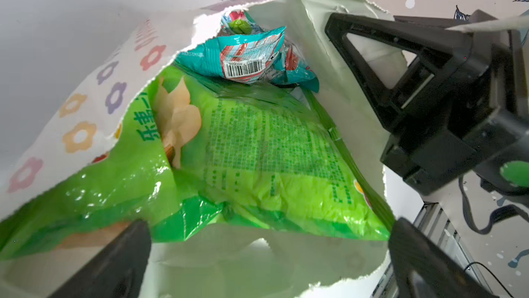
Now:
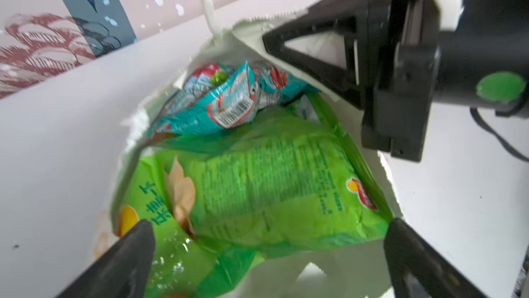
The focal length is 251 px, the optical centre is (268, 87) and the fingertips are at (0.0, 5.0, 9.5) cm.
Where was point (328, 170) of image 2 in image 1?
[338, 163]
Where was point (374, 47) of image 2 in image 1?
[445, 89]
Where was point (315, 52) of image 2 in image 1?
[370, 57]
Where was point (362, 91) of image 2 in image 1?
[400, 116]
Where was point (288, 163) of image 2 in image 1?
[303, 141]
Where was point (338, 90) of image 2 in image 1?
[376, 102]
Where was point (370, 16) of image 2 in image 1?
[465, 64]
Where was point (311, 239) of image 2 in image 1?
[310, 219]
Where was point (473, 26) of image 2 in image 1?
out of view
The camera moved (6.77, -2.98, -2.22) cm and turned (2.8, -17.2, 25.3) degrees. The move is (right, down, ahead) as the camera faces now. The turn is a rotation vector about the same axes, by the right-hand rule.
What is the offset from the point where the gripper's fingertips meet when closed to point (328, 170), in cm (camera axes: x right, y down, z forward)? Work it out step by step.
Same point in image 1: (338, 163)
Lens distortion: small
With the camera's turn undone = (338, 163) rotated by (-2.8, 17.2, -25.3) degrees = (465, 127)
Parallax in x = 465 - 328 = 137 px
Pixels from centre = 465 - 268 = 197 px
Depth = (focal length · move right - pixels from centre · move ahead) / parallax = (251 · 6.77 - 197 · (-2.22)) / 137 = (1699.27 - (-437.34)) / 137 = 2136.61 / 137 = 15.6 cm
Right of the camera ≈ 3.8 cm
Down from the camera ≈ 4.8 cm
Offset = (right, down, depth) - fingertips = (3.8, 4.8, 15.6) - (0.0, 5.0, 9.5) = (3.8, -0.2, 6.1) cm
Between the fingers? no
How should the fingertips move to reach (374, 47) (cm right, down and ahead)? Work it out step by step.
Same point in image 1: (445, 89)
Lens distortion: small
With the camera's turn undone = (445, 89) rotated by (-2.8, 17.2, -25.3) degrees = (568, -16)
Parallax in x = 568 - 374 = 194 px
Pixels from centre = 568 - 268 = 300 px
Depth = (focal length · move right - pixels from centre · move ahead) / parallax = (251 · 6.77 - 300 · (-2.22)) / 194 = (1699.27 - (-666)) / 194 = 2365.27 / 194 = 12.2 cm
Right of the camera ≈ 5.2 cm
Down from the camera ≈ -1.8 cm
Offset = (right, down, depth) - fingertips = (5.2, -1.8, 12.2) - (0.0, 5.0, 9.5) = (5.2, -6.8, 2.7) cm
Between the fingers? no
